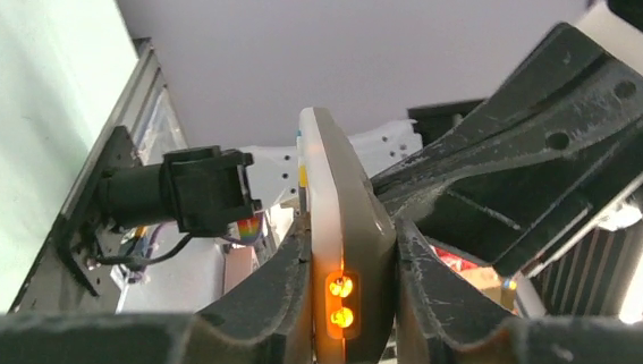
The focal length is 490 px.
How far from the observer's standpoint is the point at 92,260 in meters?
0.469

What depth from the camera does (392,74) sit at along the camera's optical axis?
789 mm

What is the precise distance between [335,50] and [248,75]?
0.140m

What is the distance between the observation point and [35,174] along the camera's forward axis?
1.373 ft

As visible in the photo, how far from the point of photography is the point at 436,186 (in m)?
0.179

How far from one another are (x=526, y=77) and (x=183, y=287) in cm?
62.7

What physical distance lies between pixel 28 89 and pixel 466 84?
631 mm

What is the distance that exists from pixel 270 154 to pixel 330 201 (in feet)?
1.292

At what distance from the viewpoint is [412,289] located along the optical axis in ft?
0.299

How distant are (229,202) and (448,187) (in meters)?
0.332

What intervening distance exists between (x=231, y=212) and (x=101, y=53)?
0.254 m

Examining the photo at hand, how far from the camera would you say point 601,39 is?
19.8 cm

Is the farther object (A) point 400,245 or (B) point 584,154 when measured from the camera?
(B) point 584,154

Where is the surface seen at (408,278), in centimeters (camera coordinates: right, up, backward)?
(1.8, -1.9, -9.7)

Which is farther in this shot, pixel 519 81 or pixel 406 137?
pixel 406 137

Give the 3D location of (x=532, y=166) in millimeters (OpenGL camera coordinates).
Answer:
(87, 7, -195)

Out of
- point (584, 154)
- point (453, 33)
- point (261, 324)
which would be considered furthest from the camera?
point (453, 33)

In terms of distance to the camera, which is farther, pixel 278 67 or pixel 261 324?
pixel 278 67

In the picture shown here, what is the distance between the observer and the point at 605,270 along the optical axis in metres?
3.207

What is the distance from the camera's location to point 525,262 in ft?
0.668

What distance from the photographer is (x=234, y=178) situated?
48.6 centimetres

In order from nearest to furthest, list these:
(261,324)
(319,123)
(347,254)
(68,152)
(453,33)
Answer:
(261,324)
(347,254)
(319,123)
(68,152)
(453,33)

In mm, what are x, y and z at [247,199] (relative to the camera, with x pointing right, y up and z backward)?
(-72, -16, -495)
